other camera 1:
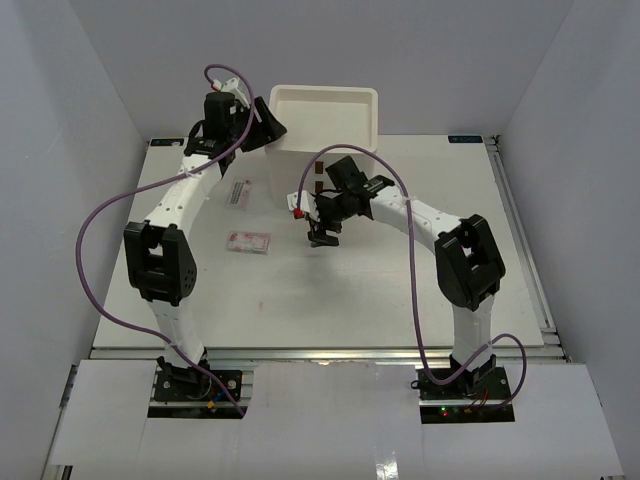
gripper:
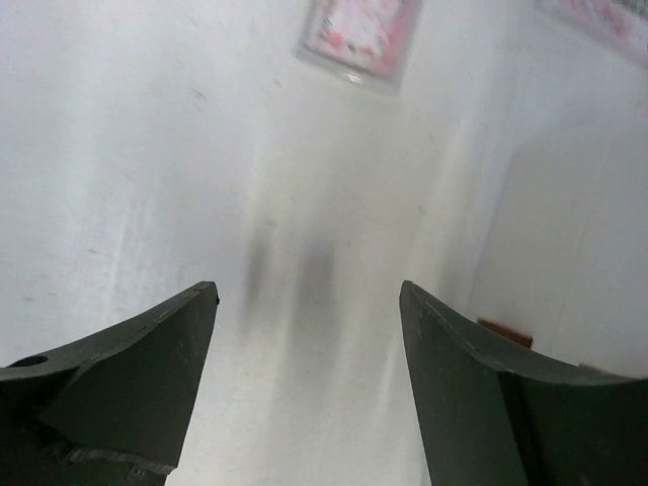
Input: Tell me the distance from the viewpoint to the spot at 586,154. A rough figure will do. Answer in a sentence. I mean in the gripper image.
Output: As far as I can tell, the spot at 586,154 is 27 cm from the camera.
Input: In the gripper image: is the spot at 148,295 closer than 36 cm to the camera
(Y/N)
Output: Y
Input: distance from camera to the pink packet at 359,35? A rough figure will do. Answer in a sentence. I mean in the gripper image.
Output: Along the camera's viewing axis, the pink packet at 359,35 is 24 cm out.
